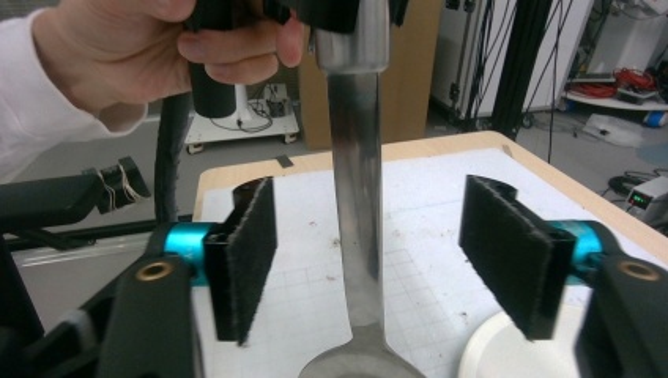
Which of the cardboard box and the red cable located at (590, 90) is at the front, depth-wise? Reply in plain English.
Going with the cardboard box.

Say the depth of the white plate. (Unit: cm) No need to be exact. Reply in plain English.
Estimated at 28cm.

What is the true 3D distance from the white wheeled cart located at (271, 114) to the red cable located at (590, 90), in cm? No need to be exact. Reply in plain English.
I get 221cm.

